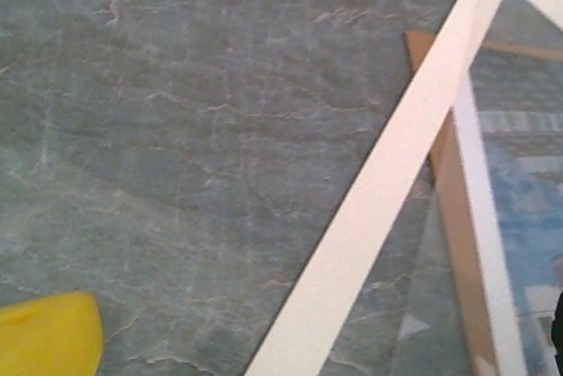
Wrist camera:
Estimate how far from the lens the brown board near [460, 271] is.
23.5 cm.
Could you work out how far sideways the hand has to go to line up with the brown board near [460, 271]?
Right by 6.3 cm.
